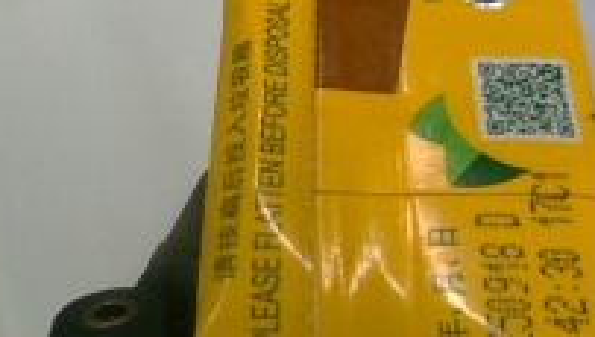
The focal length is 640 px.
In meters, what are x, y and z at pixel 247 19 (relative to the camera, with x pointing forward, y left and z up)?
(0.087, 0.006, 0.020)

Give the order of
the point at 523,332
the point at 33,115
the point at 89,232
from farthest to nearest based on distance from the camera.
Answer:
1. the point at 33,115
2. the point at 89,232
3. the point at 523,332

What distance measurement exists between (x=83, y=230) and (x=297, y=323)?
24.0cm

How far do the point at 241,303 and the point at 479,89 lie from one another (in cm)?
3.9

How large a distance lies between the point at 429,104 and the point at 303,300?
0.028 meters

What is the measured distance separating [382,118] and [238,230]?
0.072 feet

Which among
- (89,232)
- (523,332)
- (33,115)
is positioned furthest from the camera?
(33,115)

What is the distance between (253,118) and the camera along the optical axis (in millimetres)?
81

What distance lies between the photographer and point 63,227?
0.291 meters

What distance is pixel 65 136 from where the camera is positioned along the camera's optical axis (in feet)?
1.014

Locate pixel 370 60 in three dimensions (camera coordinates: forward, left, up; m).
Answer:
(0.081, -0.010, 0.014)

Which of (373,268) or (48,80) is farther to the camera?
(48,80)

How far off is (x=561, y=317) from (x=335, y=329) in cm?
2.5

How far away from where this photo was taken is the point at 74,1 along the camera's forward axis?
33.9cm

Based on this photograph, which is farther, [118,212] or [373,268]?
[118,212]

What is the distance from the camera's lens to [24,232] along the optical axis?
0.953 ft

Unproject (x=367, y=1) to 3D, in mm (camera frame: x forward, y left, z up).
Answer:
(85, -10, 22)

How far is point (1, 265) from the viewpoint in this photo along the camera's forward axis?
11.24 inches

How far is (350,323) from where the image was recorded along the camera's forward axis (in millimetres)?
69

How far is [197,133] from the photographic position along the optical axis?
0.308 meters

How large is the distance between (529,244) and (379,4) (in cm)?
3.7

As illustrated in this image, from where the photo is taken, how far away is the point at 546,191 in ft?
0.236
